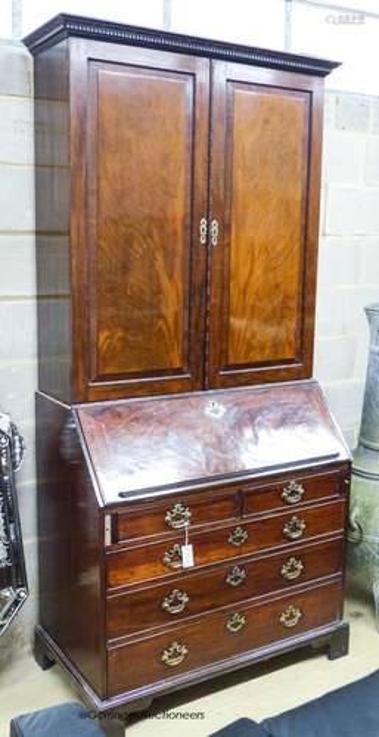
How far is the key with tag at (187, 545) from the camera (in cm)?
228.5
